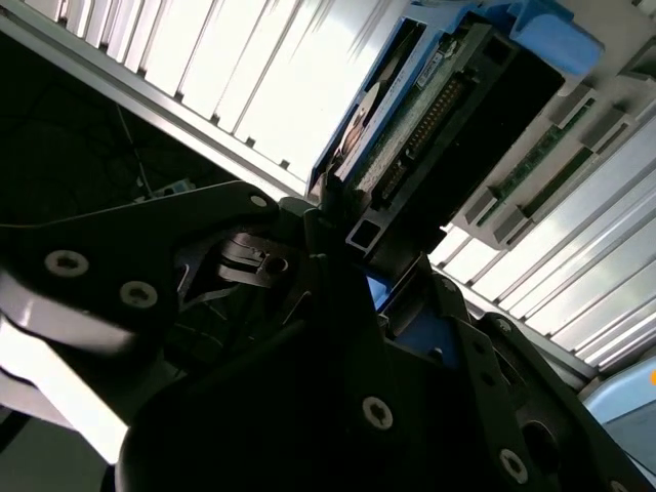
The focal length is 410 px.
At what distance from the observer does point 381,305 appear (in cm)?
13.4

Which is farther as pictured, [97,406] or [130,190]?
[130,190]

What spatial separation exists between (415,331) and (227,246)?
5.8cm

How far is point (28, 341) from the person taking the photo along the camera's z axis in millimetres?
67

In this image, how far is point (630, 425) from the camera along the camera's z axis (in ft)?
1.55

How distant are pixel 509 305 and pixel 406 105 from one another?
0.39 m

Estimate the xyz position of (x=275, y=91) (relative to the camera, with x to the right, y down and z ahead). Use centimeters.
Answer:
(-4.8, -14.1, 37.6)

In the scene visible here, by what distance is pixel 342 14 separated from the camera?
338 mm

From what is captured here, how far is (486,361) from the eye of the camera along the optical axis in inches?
3.66

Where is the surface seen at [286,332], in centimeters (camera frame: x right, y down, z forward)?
(-0.8, 1.8, 8.4)

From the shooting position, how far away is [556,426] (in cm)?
9.4

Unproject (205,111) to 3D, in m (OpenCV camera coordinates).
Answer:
(-0.118, -0.129, 0.392)

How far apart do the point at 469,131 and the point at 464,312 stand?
0.167 feet

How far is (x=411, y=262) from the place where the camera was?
0.13 meters

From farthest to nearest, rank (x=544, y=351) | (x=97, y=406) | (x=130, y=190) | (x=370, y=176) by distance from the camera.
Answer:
(x=130, y=190)
(x=544, y=351)
(x=370, y=176)
(x=97, y=406)

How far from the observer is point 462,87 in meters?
0.11

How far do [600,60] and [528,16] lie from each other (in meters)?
0.30

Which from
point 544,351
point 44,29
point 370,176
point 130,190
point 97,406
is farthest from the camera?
point 130,190

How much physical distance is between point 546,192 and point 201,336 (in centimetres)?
154.9

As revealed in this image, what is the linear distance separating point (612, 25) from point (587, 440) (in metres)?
0.35

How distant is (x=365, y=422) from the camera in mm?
64

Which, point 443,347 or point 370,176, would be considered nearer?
point 443,347

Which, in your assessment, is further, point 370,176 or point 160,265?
point 370,176
